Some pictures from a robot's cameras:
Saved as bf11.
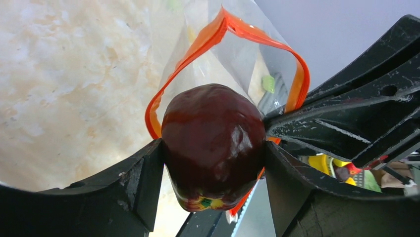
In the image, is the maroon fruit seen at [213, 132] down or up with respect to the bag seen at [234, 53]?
down
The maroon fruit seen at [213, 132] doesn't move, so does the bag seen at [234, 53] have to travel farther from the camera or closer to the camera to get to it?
closer
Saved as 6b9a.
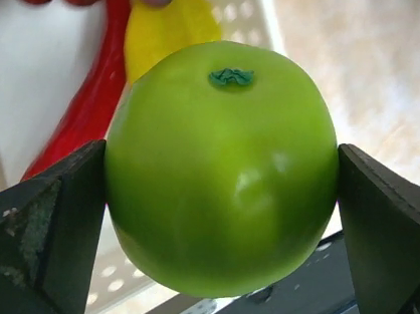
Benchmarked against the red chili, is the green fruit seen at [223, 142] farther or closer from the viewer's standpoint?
closer
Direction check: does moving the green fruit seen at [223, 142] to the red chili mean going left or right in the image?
left
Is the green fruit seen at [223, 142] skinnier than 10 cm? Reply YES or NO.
YES.
